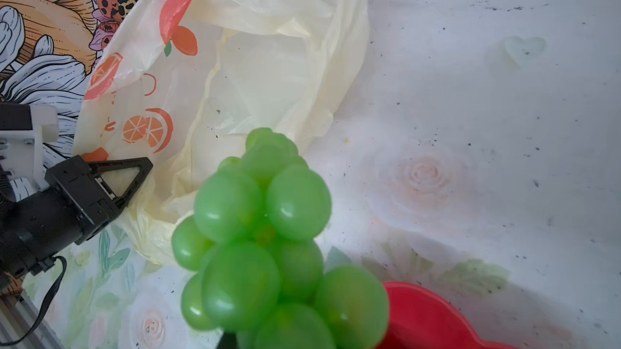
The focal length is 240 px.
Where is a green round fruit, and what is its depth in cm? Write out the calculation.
Position in the image: (342, 311)
Endpoints: (327, 324), (384, 290)
Size in the image = sqrt((384 - 327)^2 + (324 - 290)^2) = 66 px
Actual size: about 2.0 cm
Depth = focal length * actual size / size in the image = 240 * 2.0 / 66 = 7.3 cm
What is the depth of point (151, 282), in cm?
33.1
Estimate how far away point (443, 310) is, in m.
0.177
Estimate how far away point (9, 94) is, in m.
0.397
